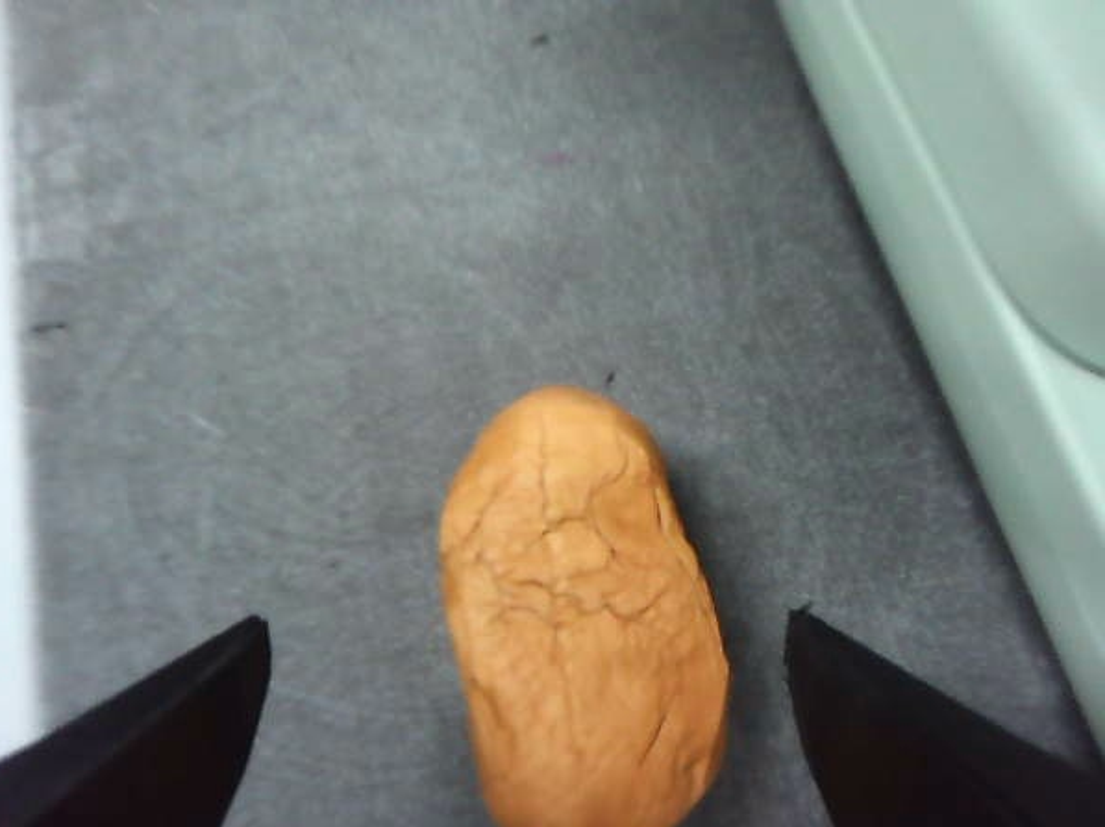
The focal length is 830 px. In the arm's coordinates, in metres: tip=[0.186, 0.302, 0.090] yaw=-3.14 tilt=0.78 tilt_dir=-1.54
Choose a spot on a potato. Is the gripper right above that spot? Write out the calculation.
Potato: at (583, 629)
Going straight down, the gripper lands at: (534, 665)
Gap right in the picture ~ 0.009 m
Gap up in the picture ~ 0.006 m
Picture right, in the arm's axes = (cos(yaw), sin(yaw)) = (cos(-3.14), sin(-3.14)) = (-1.000, -0.002)
Picture up, in the arm's axes = (-sin(yaw), cos(yaw)) = (0.002, -1.000)
Move = gap right * picture right + gap up * picture up = 0.009 * (-1.000, -0.002) + 0.006 * (0.002, -1.000) = (-0.009, -0.006) m
New position = tip + move = (0.186, 0.302) + (-0.009, -0.006) = (0.177, 0.296) m
Distance to move = sqrt((-0.009)**2 + (-0.006)**2) = 0.011 m
Lined up (within 0.02 m)? 0.011 < 0.02, so yes
